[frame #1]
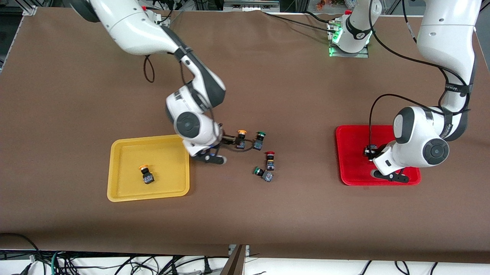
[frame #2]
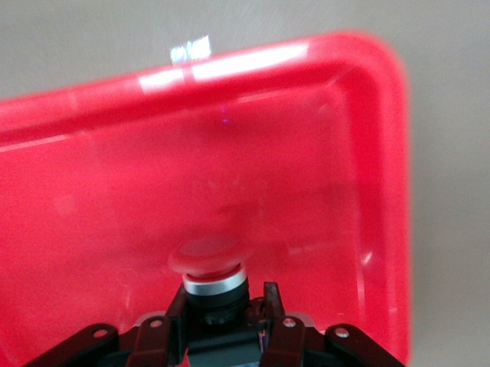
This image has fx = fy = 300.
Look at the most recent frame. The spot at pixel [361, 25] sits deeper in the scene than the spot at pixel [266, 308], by 4.0 cm.
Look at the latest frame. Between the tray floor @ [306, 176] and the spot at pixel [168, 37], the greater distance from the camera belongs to the tray floor @ [306, 176].
